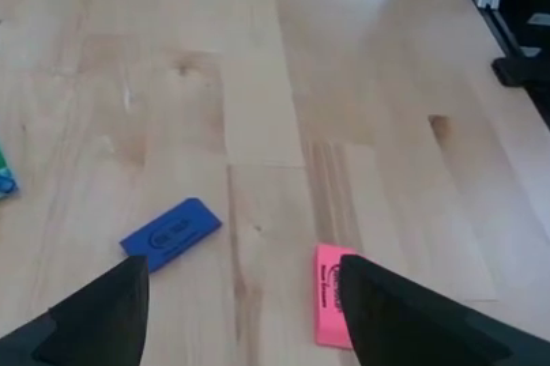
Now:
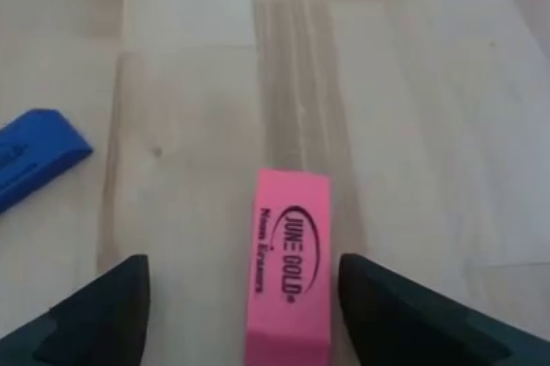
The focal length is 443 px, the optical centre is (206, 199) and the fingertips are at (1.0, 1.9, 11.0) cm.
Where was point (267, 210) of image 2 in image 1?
[324, 265]
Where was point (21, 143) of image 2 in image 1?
[185, 218]
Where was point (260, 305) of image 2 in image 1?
[325, 313]
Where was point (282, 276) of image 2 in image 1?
[334, 299]
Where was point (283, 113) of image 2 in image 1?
[324, 210]
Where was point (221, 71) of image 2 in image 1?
[287, 181]
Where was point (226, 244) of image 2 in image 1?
[302, 282]
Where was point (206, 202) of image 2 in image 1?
[288, 259]
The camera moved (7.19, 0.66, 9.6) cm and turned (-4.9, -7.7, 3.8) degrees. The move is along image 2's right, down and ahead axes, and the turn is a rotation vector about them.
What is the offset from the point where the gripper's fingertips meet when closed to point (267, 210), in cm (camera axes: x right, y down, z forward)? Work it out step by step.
In image 1: (324, 265)
Lens distortion: small
With the camera's turn undone = (324, 265) rotated by (4.9, 7.7, -3.8) degrees = (392, 219)
Shift in x = 392 − 267 = 125 px
Pixels from centre = 392 − 206 = 186 px
Depth = (focal length × move right − pixels from centre × move ahead) / shift = (443 × 7.19 − 186 × 9.6) / 125 = (3185.17 − 1785.6) / 125 = 1399.57 / 125 = 11.2 cm
Right of the camera = (x − centre x) × depth / focal length = (267 − 206) × 11.2 / 443 = 1.5 cm
Down from the camera = (y − centre y) × depth / focal length = (210 − 199) × 11.2 / 443 = 0.3 cm
From the fingertips = (right, down, depth) − fingertips = (1.5, 0.3, 11.2) − (1.0, 1.9, 11.0) = (0.5, -1.6, 0.2) cm
Between the fingers? maybe
